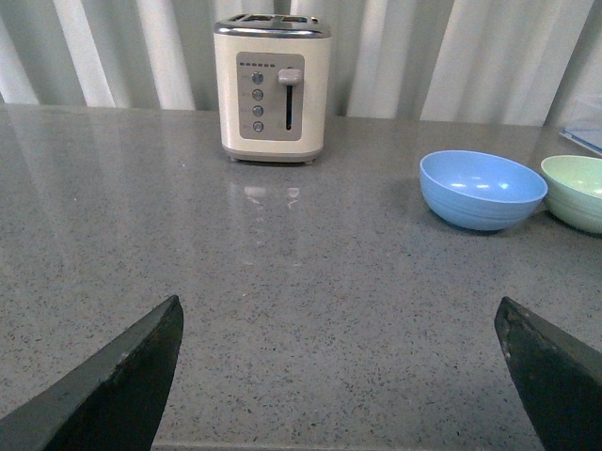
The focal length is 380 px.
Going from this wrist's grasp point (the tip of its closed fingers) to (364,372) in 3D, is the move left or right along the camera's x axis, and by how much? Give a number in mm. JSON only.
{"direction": "right", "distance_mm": 35}

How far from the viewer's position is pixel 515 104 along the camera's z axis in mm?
769

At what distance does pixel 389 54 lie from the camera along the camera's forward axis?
2.335 ft

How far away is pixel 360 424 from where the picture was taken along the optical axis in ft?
0.737

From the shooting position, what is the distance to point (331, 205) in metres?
0.460

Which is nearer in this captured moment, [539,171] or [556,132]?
[539,171]

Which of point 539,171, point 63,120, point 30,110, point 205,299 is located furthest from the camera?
point 30,110

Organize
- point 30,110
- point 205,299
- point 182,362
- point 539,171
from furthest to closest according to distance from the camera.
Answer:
point 30,110
point 539,171
point 205,299
point 182,362

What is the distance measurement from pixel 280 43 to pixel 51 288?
357 mm

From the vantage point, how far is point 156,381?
0.085 metres

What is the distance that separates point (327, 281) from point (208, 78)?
1.918 ft

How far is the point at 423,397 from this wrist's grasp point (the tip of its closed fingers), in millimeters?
179

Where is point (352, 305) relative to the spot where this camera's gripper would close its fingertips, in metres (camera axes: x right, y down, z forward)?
(0.034, 0.041, 0.210)

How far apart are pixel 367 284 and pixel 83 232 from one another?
0.973ft

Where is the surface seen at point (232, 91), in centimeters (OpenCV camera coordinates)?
(-8.7, -17.9, 48.1)

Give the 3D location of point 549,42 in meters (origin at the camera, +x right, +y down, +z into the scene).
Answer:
(0.462, -0.350, 0.690)

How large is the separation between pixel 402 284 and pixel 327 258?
74 millimetres

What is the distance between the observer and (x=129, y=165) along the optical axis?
0.544 metres

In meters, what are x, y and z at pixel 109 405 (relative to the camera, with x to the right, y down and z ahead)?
(-0.035, 0.032, 0.068)

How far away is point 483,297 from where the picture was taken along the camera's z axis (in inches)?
12.85

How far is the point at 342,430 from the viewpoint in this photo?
221 millimetres

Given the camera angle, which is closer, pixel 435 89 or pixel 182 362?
pixel 182 362

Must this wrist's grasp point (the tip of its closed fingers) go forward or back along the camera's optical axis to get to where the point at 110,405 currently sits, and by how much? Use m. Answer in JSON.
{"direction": "back", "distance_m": 0.033}

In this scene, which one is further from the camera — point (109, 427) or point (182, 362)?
point (182, 362)

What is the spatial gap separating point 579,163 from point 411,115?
14.95 inches

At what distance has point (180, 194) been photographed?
47.1cm

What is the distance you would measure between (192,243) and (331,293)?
0.504ft
